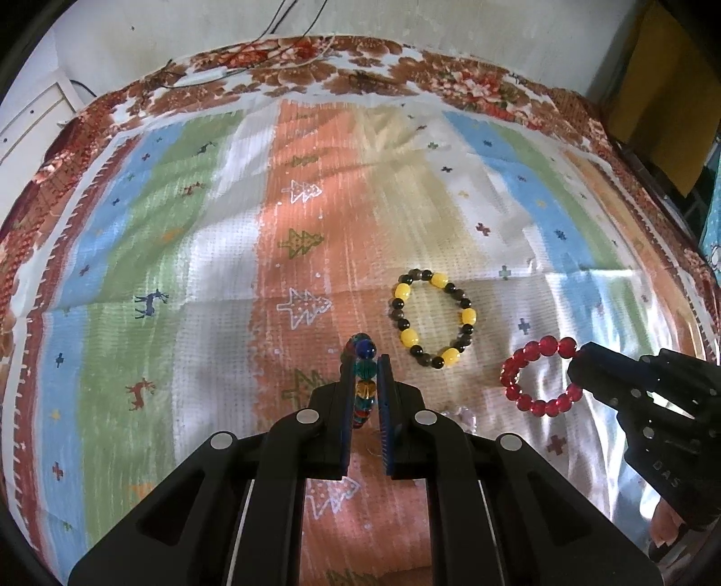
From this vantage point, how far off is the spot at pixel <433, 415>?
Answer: 78 mm
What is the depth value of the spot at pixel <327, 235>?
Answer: 254 mm
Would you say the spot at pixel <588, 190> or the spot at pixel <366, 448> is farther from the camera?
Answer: the spot at pixel <588, 190>
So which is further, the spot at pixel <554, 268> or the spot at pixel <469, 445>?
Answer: the spot at pixel <554, 268>
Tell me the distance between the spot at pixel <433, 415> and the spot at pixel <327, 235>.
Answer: 207 mm
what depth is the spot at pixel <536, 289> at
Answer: 249 mm
